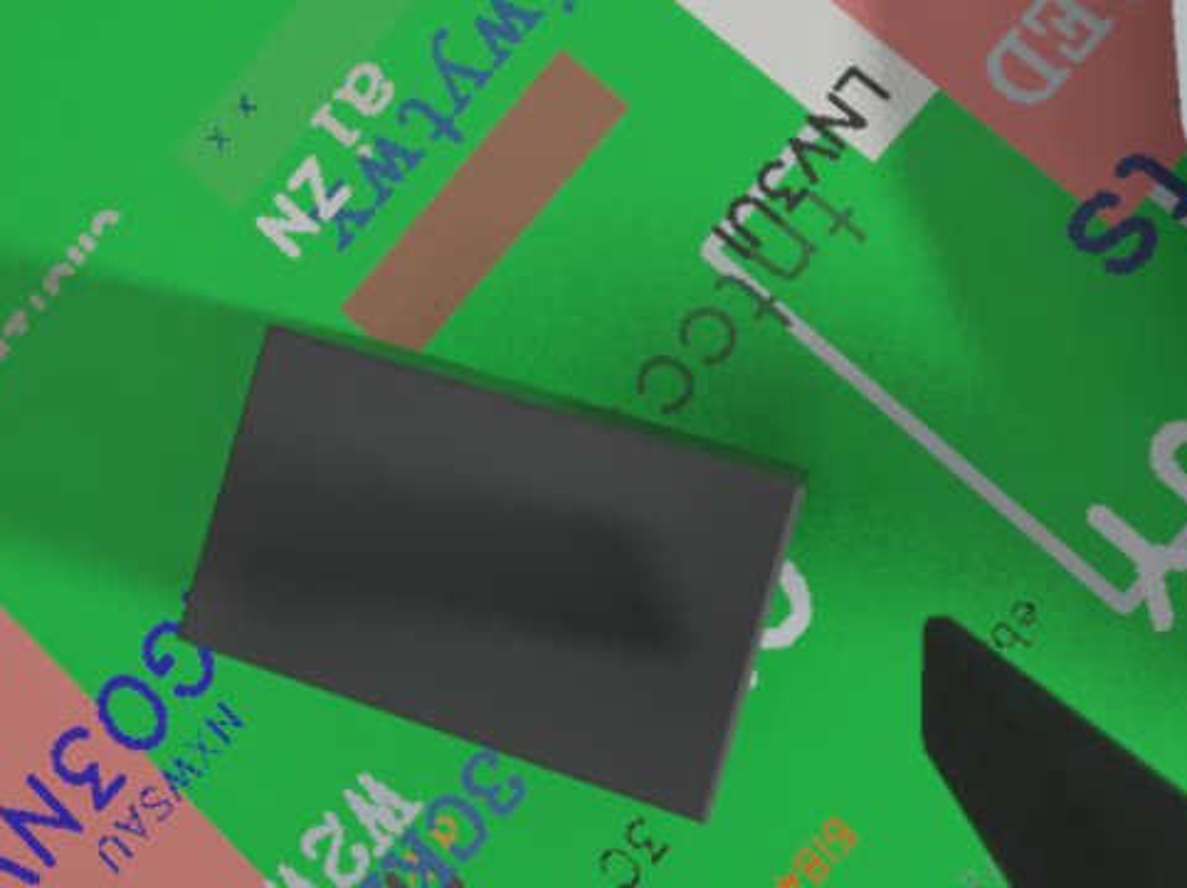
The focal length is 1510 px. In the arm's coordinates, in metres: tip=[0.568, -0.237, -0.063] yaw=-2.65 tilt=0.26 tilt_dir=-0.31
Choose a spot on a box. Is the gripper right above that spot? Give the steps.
Box: at (497, 563)
Spot straight below the gripper: (507, 645)
Offset right in the picture ≈ -0.002 m
Offset up in the picture ≈ 0.009 m
Picture right, in the arm's axes = (cos(yaw), sin(yaw)) = (cos(-2.65), sin(-2.65)) = (-0.882, -0.472)
Picture up, in the arm's axes = (-sin(yaw), cos(yaw)) = (0.472, -0.882)
Move = offset right × picture right + offset up × picture up = -0.002 × (-0.882, -0.472) + 0.009 × (0.472, -0.882) = (0.006, -0.007) m
New position = tip + move = (0.568, -0.237) + (0.006, -0.007) = (0.574, -0.244) m
Distance to move = √(0.006² + (-0.007)²) = 0.009 m
Lined up (within 0.02 m)? 0.009 < 0.02, so yes
